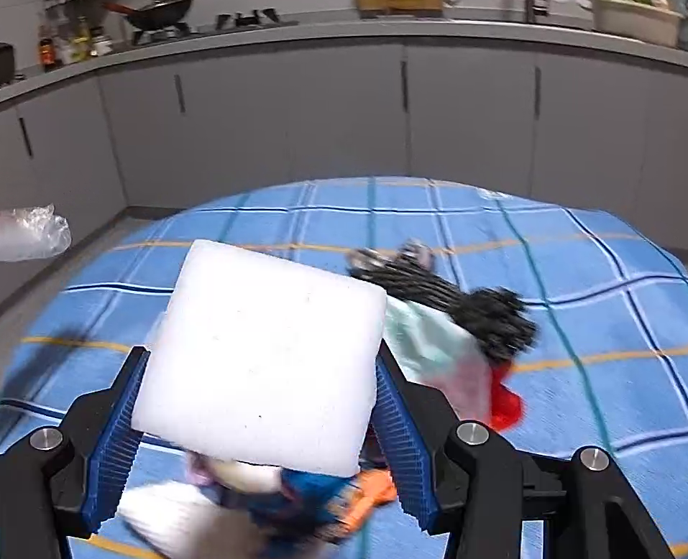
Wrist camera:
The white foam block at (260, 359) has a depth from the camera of 10 cm.
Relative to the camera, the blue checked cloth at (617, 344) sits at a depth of 30 cm.
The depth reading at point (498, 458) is 7 cm.
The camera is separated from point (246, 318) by 11 cm.
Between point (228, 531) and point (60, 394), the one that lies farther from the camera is point (60, 394).
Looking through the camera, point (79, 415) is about 8 cm away.
